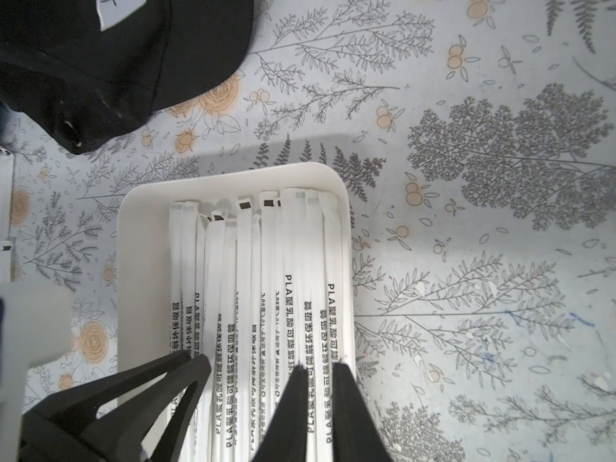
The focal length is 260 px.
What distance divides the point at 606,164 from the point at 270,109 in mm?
237

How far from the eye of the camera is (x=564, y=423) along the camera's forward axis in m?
0.155

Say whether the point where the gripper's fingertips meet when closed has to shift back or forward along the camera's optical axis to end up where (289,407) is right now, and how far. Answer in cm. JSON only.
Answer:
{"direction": "back", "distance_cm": 2.3}

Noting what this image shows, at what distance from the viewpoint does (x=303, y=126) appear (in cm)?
21.4

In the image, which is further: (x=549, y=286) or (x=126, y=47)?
(x=126, y=47)

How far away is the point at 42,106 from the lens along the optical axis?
26.2 cm

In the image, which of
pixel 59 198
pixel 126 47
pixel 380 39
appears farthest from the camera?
pixel 59 198

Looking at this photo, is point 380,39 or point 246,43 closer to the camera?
point 380,39

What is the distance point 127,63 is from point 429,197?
26.5 centimetres

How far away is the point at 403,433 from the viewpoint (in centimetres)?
18.2

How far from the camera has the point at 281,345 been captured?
20.4cm

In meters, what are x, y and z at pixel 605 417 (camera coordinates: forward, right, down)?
(0.149, 0.181, 0.106)

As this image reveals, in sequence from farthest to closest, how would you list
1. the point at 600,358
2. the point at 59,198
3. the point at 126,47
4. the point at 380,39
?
the point at 59,198
the point at 126,47
the point at 380,39
the point at 600,358

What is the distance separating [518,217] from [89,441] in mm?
265

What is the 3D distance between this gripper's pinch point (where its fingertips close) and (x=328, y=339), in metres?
0.104

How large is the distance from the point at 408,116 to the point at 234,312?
19.9 centimetres

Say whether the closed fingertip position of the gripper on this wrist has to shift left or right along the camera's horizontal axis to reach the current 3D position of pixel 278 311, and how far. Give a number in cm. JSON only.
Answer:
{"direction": "left", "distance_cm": 2.8}

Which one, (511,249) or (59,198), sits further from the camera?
(59,198)

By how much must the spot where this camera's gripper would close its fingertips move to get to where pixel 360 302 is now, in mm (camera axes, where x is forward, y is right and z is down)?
(99, 35, 0)

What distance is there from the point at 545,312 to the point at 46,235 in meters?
0.461

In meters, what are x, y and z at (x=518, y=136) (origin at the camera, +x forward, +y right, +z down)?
(0.169, 0.143, -0.060)

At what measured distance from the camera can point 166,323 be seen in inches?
9.39

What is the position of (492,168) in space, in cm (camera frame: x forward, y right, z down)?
(17.2, 12.7, -4.0)

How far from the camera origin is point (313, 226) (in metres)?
0.202

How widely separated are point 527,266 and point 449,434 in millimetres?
119

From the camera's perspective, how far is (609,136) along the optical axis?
154mm

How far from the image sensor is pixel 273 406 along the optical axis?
0.666ft
